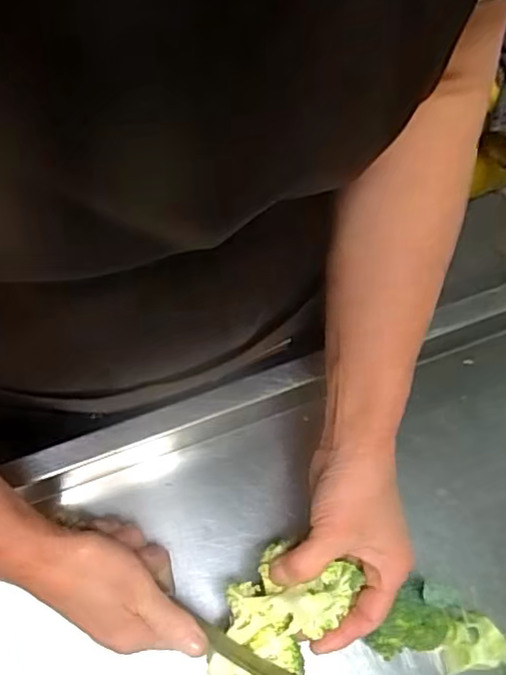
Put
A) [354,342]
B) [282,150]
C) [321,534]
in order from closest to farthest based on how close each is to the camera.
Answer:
1. [282,150]
2. [321,534]
3. [354,342]

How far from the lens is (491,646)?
0.414 m

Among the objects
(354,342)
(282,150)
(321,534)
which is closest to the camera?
(282,150)

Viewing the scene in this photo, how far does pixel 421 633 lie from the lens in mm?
397

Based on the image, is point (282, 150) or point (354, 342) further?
point (354, 342)

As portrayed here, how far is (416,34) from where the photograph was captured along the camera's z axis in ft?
0.781

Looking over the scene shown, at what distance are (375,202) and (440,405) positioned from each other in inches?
8.73

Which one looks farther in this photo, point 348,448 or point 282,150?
point 348,448

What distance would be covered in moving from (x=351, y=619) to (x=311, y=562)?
0.062 meters

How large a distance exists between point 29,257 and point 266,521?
297 mm

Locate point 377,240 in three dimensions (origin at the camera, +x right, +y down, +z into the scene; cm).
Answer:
(6.8, -5.0, 38.4)

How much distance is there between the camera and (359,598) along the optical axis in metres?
0.384

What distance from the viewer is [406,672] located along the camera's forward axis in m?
0.424

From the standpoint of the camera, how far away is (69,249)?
0.241 metres

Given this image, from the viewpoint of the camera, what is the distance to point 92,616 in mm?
332

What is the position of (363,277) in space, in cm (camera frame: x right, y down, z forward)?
(6.2, -3.0, 39.1)

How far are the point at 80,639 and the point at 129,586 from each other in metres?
0.121

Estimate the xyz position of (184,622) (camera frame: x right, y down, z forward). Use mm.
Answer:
(-41, 172, 351)

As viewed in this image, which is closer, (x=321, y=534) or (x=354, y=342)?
(x=321, y=534)

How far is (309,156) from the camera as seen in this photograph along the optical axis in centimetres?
24.5

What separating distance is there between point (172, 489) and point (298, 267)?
0.639 ft

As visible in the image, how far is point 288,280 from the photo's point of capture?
39.9 cm

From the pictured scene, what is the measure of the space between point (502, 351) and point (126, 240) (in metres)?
0.395
